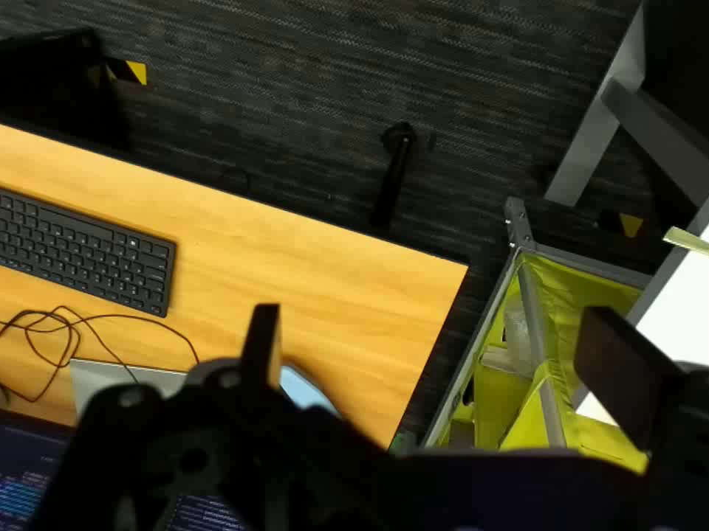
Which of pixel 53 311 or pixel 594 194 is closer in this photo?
pixel 53 311

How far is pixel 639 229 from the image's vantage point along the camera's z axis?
1366 millimetres

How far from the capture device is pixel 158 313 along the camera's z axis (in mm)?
774

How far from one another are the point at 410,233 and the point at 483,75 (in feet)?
1.430

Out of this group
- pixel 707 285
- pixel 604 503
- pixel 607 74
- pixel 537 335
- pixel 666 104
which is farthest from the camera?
pixel 607 74

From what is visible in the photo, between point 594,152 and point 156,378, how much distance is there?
41.86 inches

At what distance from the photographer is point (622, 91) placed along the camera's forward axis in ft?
3.646

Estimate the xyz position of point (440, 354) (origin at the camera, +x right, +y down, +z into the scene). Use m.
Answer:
(0.255, 0.266, 1.629)

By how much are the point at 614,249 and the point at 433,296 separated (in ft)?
2.907

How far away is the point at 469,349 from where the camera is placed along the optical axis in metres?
1.373

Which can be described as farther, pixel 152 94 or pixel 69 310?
pixel 152 94

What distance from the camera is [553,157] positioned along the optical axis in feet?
4.318

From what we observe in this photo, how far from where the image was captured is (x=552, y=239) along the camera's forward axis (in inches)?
55.54

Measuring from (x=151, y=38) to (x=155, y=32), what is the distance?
0.018 m

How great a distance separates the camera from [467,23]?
1197 millimetres

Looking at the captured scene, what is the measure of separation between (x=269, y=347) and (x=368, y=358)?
658mm

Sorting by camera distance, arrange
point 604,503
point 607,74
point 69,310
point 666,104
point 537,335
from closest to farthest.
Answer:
point 604,503
point 69,310
point 537,335
point 666,104
point 607,74

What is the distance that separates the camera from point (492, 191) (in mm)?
1379

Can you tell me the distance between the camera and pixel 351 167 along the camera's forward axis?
55.34 inches

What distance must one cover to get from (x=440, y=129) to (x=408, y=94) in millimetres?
115

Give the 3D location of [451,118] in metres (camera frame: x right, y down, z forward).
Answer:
(0.230, -0.352, 1.304)

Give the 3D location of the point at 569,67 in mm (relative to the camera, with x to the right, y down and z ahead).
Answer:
(470, -437, 1214)

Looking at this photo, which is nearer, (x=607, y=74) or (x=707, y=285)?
(x=707, y=285)
